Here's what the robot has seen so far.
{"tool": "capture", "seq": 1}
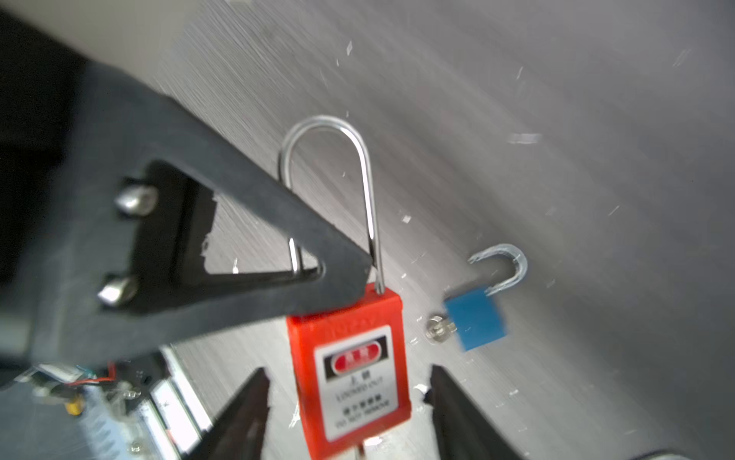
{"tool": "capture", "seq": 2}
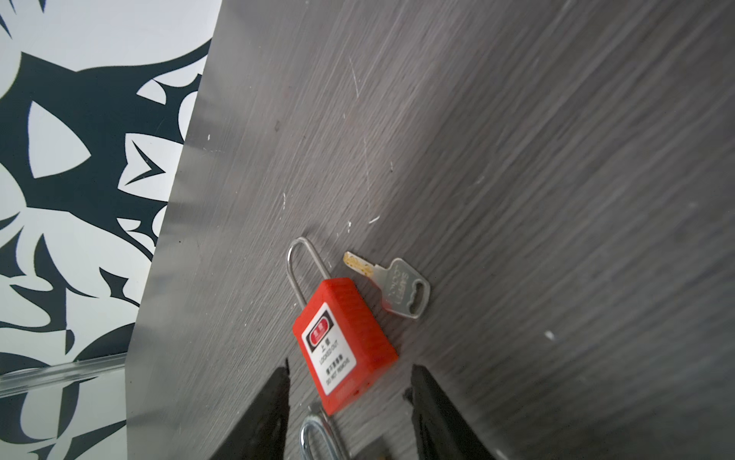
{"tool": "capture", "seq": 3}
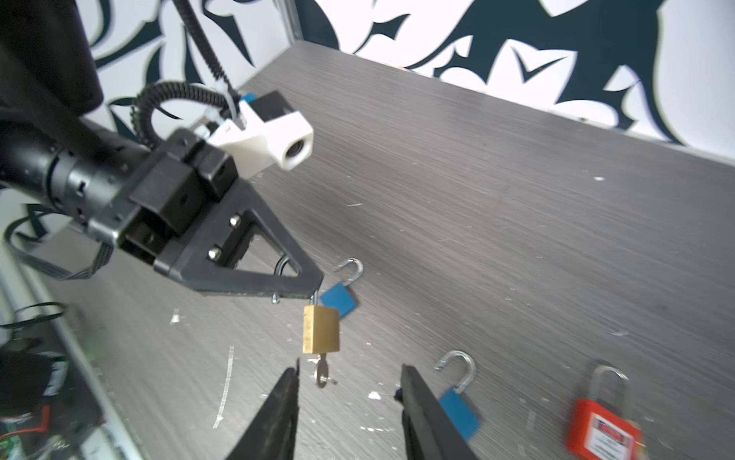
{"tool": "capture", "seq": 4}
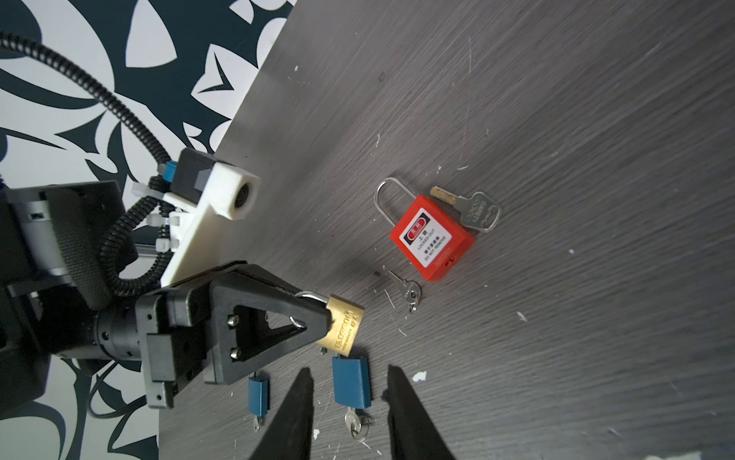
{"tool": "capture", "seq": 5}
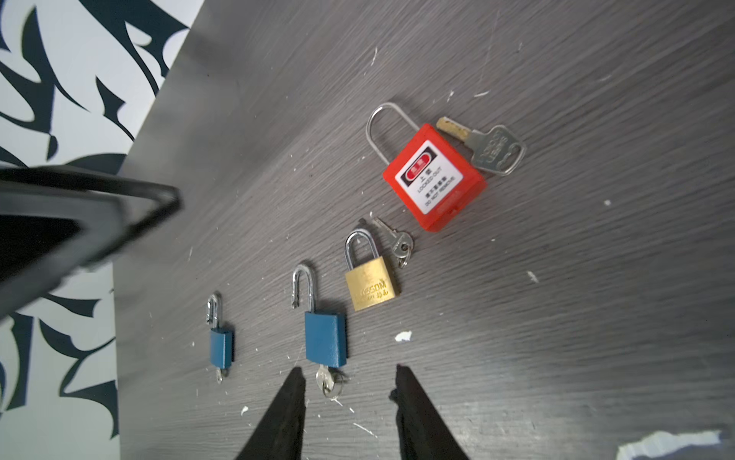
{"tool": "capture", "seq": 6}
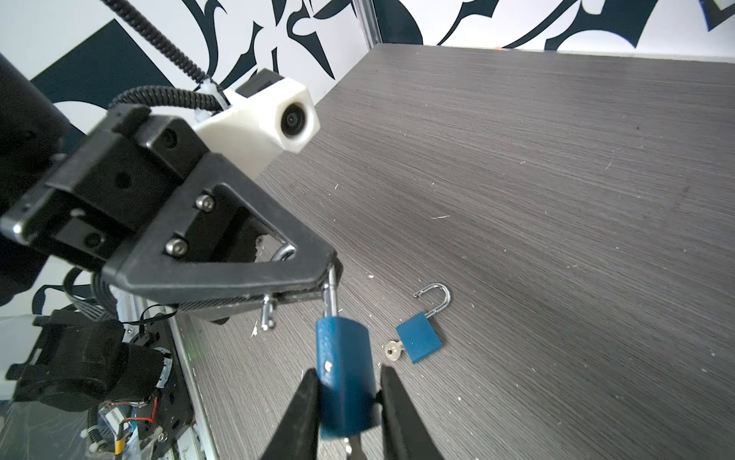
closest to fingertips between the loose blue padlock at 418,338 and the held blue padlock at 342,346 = the held blue padlock
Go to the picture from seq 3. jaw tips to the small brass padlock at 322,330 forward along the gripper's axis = 5.8 centimeters
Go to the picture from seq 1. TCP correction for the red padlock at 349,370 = 0.1 centimeters to the right, 1.1 centimeters up
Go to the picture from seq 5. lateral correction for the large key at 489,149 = 7.9 centimeters to the right
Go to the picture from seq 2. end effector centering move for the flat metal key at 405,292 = 2.6 centimeters to the right, 1.3 centimeters up
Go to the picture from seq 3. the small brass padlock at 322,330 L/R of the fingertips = left
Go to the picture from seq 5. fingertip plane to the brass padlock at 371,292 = 7.9 centimeters
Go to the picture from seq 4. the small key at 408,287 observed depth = 20.3 centimeters
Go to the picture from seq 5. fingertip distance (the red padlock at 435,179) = 10.3 centimeters
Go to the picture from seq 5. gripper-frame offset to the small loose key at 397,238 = 3.3 centimeters to the right, 0.5 centimeters up, 9.2 centimeters forward
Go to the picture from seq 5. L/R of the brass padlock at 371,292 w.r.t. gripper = right
